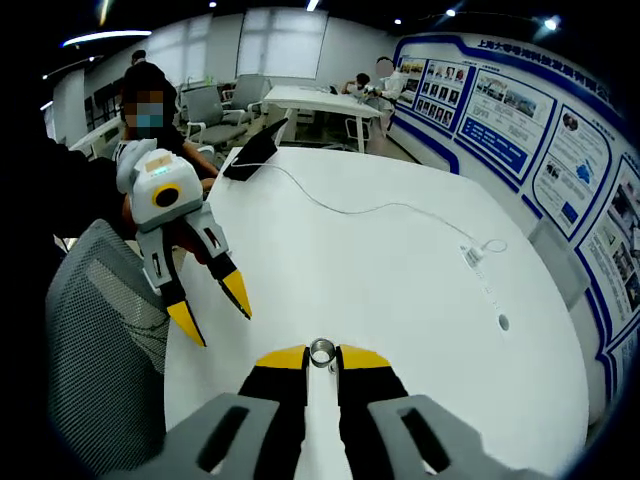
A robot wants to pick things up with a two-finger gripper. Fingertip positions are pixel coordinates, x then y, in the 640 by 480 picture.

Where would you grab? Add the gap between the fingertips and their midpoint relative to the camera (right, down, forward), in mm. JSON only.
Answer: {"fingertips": [[464, 249], [480, 267]], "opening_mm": 59, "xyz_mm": [344, 25, 403]}

